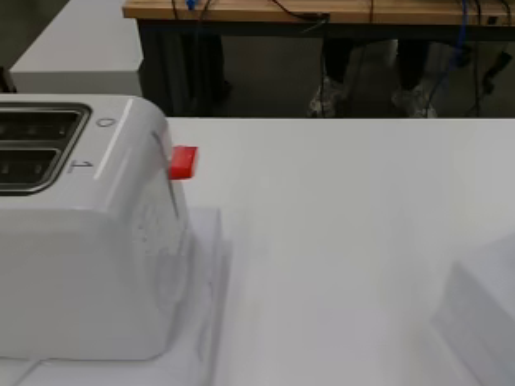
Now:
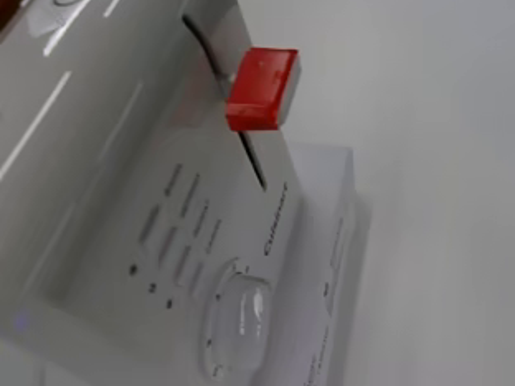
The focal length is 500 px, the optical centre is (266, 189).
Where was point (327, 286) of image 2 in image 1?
[210, 283]
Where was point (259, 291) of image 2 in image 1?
[179, 264]
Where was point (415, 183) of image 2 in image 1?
[257, 231]
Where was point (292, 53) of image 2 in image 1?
[195, 147]
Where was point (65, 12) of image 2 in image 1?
[105, 128]
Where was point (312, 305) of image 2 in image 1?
[202, 289]
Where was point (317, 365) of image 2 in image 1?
[206, 324]
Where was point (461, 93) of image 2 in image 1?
[280, 181]
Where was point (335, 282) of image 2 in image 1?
[214, 283]
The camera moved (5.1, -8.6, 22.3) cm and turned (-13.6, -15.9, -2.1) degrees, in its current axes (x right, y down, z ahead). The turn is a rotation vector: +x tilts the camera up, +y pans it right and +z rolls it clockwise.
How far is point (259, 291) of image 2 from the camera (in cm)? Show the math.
Same point in image 1: (179, 264)
Lens distortion: small
Corrected for the turn = (179, 264) rotated by (13.6, 15.9, 2.1) degrees = (319, 143)
Shift in y = 143 − 291 = -148 px
Pixels from centre = 143 − 189 = -46 px
Depth = (focal length × move down − pixels from centre × move ahead) ÷ shift = (500 × (-8.6) − (-46) × 22.3) ÷ (-148) = (-4300 − (-1025.8)) ÷ (-148) = -3274.2 ÷ (-148) = 22.1 cm
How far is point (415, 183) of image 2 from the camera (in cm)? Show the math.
Same point in image 1: (257, 231)
Lens distortion: small
Corrected for the turn = (257, 231) rotated by (13.6, 15.9, 2.1) degrees = (401, 113)
Shift in y = 113 − 183 = -70 px
Pixels from centre = 113 − 189 = -76 px
Depth = (focal length × move down − pixels from centre × move ahead) ÷ shift = (500 × (-8.6) − (-76) × 22.3) ÷ (-70) = (-4300 − (-1694.8)) ÷ (-70) = -2605.2 ÷ (-70) = 37.2 cm
